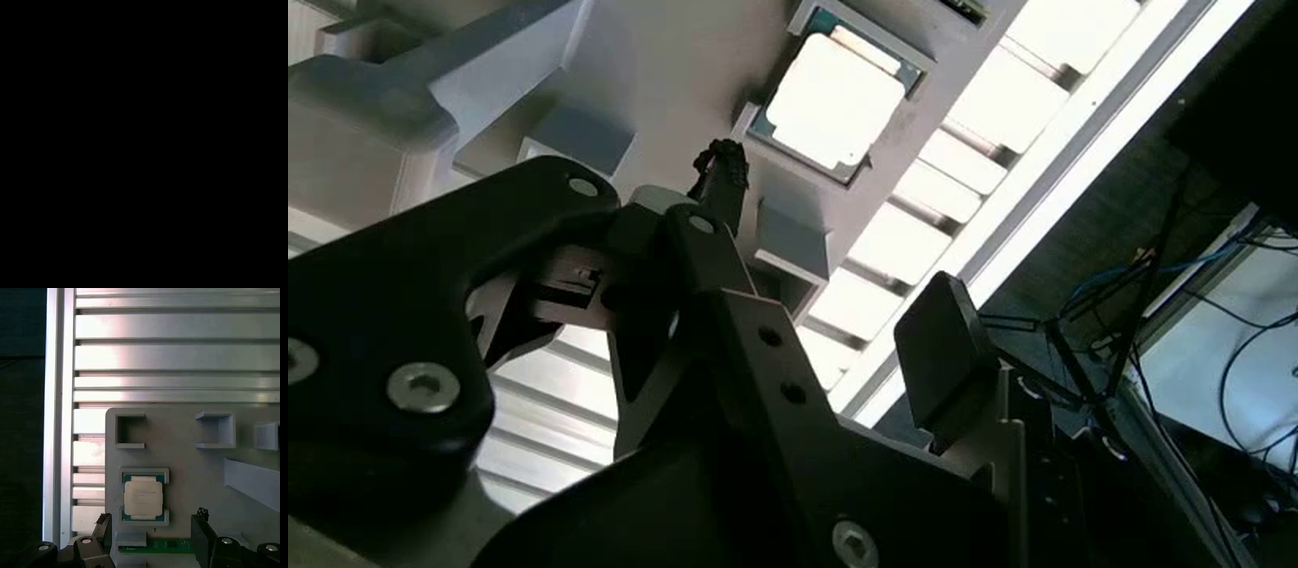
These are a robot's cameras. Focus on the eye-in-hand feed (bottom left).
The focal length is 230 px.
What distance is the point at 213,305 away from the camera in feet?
0.943

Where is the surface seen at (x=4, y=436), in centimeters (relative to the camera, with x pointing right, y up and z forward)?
(-68.2, -4.0, 114.7)

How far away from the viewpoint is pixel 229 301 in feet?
0.941

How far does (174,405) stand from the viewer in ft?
0.938

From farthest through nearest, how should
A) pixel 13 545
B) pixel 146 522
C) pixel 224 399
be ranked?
1. pixel 13 545
2. pixel 224 399
3. pixel 146 522

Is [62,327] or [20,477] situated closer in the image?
[62,327]

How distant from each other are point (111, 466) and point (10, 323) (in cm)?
124.0

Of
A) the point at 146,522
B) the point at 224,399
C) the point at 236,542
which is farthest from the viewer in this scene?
the point at 224,399

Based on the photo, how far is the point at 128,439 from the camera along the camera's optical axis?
279 millimetres

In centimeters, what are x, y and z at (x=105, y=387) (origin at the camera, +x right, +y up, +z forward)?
(-4.3, 5.1, 28.9)

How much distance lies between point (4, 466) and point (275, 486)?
125.0 centimetres

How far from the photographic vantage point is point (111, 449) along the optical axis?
10.97 inches

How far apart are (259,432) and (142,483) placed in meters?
0.145

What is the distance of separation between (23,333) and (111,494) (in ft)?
3.913

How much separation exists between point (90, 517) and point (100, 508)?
1.7cm

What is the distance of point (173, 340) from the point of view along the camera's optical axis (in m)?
0.289

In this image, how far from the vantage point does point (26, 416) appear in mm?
1146

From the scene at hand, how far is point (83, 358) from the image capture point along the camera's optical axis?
0.954ft

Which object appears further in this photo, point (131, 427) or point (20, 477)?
point (20, 477)

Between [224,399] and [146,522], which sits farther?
[224,399]

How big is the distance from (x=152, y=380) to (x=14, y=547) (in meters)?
1.239

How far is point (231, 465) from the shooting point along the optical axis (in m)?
0.259

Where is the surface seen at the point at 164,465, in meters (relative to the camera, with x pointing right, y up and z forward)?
(0.030, -0.044, 0.276)
